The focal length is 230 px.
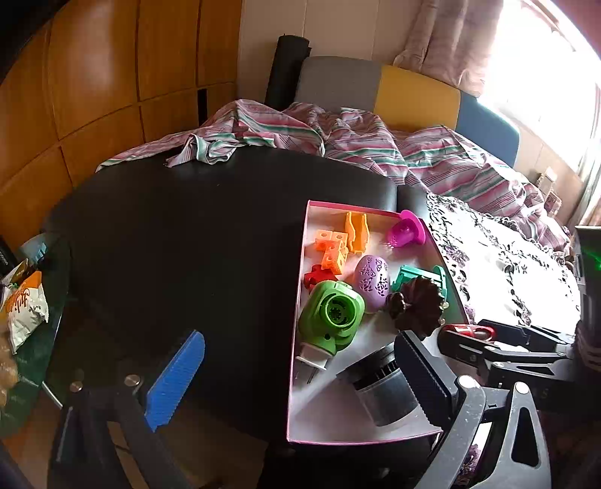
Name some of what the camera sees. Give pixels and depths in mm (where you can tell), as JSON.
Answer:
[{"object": "dark brown brush", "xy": [417, 305], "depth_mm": 188}, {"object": "red metallic case", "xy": [467, 330]}, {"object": "black-grey cylinder", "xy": [379, 387], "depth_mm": 140}, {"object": "pink-rimmed white box", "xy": [300, 375], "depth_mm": 184}, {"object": "green toy", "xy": [330, 312], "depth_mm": 192}, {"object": "purple egg", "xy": [370, 282], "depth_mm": 227}]

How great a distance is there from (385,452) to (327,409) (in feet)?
0.232

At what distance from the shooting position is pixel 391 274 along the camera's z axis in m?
0.275

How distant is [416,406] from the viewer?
131 mm

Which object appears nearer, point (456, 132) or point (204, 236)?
point (204, 236)

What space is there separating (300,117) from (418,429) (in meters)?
1.019

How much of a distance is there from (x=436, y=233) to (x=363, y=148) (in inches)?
15.90

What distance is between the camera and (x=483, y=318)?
23.7 cm

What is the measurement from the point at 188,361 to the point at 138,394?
0.104 ft

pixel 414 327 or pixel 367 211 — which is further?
pixel 367 211

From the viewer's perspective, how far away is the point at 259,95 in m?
1.116

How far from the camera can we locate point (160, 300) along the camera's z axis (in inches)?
9.02

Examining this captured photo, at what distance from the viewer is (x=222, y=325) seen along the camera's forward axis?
8.60 inches

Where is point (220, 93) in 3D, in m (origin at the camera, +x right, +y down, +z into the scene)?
(-0.445, -0.969, 1.012)

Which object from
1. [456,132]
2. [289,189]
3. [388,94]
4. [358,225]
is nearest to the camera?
[358,225]

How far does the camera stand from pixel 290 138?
61.0cm

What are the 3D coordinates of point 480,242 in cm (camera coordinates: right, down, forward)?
(37.4, -4.2, 36.3)

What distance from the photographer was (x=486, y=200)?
519 mm
